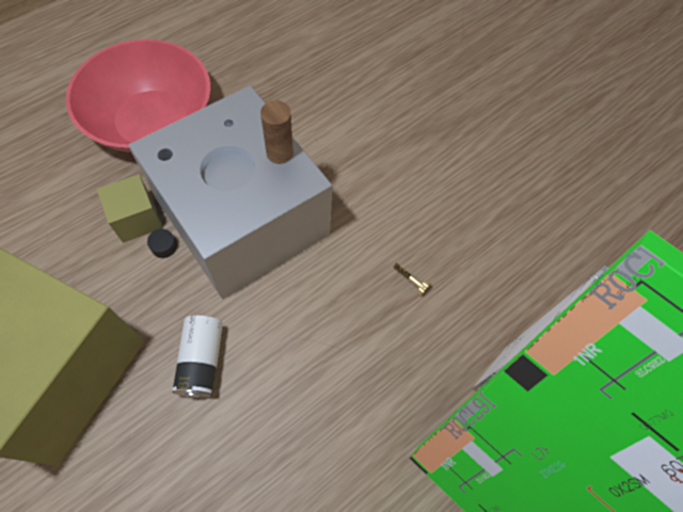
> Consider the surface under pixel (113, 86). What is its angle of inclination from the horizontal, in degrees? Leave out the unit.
47
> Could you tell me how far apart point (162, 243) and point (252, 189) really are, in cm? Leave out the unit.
9.4
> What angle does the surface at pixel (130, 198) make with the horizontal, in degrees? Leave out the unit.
0
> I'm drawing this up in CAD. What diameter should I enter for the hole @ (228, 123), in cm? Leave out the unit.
0.7
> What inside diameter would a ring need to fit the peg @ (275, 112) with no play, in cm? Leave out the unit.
1.9
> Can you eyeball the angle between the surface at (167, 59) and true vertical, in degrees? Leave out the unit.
29
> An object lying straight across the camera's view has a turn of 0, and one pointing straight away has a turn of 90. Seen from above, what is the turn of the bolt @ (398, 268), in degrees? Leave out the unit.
41
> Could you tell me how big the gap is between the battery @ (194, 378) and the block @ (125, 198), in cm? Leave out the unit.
8.4
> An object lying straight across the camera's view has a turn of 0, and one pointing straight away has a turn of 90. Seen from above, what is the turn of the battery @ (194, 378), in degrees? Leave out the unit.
88
